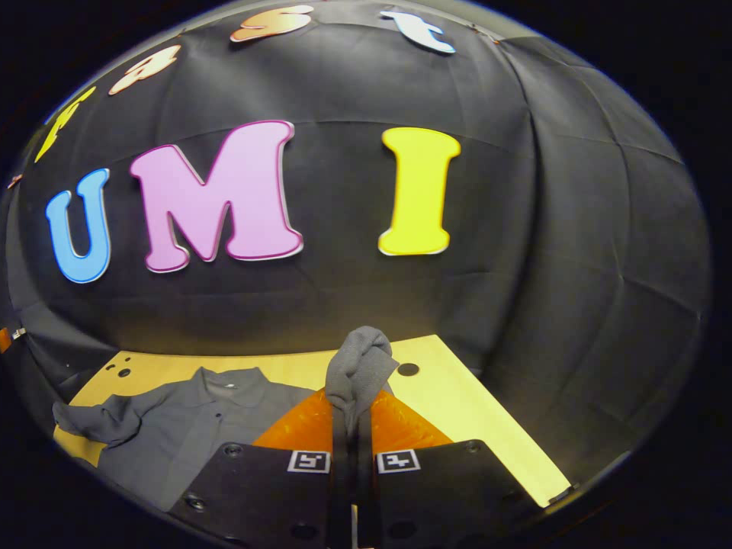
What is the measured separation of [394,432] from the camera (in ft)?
0.26

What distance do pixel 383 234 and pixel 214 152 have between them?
38.0 centimetres

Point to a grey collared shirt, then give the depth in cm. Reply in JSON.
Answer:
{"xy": [191, 431], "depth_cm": 29.2}

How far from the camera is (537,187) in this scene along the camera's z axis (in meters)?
0.50

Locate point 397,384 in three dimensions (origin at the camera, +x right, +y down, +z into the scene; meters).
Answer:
(0.073, 0.270, 0.479)

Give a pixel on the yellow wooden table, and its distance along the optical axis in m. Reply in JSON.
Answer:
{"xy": [466, 412], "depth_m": 0.369}

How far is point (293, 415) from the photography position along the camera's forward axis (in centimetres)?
9.1

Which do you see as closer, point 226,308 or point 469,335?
point 226,308

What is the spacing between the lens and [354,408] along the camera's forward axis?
0.10m

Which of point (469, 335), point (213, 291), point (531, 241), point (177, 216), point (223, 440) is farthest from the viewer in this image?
point (469, 335)

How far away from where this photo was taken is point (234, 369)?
0.53 meters

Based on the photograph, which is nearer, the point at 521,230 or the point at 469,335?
the point at 521,230

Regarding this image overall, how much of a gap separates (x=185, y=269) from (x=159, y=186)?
210 mm

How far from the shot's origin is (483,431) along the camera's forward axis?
0.30 meters

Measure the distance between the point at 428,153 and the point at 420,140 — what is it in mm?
34

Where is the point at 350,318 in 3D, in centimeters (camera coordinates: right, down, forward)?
(-3.7, 11.9, 57.6)

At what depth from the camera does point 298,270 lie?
0.48 metres

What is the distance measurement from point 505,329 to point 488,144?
563 millimetres

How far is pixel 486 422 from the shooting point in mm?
328
